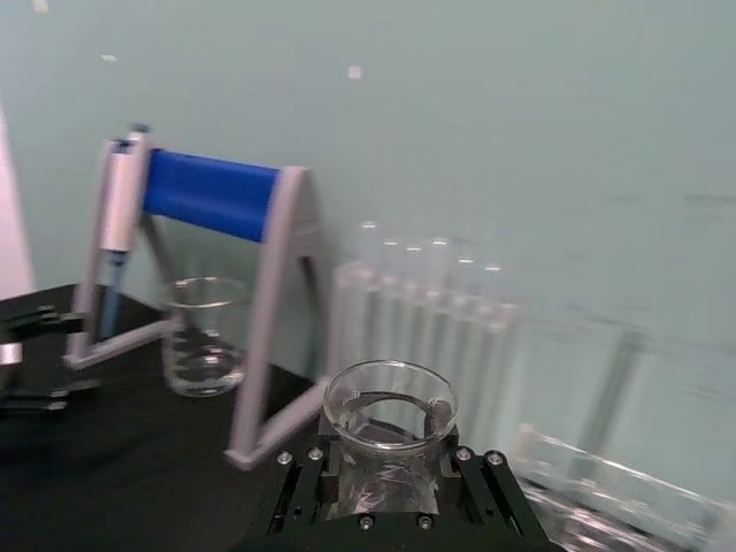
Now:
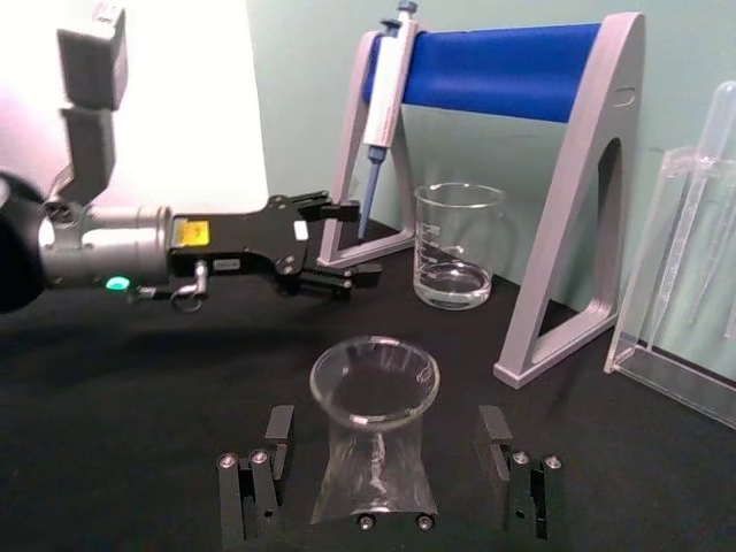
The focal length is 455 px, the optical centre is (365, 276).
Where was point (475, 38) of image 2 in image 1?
[197, 164]
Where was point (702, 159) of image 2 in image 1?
[363, 276]
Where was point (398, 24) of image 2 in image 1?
[131, 143]
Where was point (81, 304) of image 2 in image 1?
out of view
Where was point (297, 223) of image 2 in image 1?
[5, 346]
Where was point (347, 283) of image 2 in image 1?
[57, 404]
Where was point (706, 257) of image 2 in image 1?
[389, 338]
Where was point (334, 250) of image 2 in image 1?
[85, 345]
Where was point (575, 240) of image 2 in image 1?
[307, 325]
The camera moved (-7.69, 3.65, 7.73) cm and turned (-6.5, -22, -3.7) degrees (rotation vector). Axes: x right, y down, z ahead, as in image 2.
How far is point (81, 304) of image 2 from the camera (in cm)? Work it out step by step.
Match in image 1: out of view, so can't triangulate
Estimated depth ≈ 50.4 cm
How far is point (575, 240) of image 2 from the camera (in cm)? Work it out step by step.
Match in image 1: (307, 325)
Lens distortion: small
Corrected for the turn = (307, 325) rotated by (6.5, 22, 3.7) degrees = (483, 275)
Disparity in x = 483 − 575 = -92 px
Pixels from centre = 483 − 365 = 118 px
Depth = (focal length × move right − pixels from centre × move ahead) ÷ disparity = (455 × (-7.69) − 118 × 7.73) ÷ (-92) = (-3498.95 − 912.14) ÷ (-92) = -4411.09 ÷ (-92) = 47.9 cm
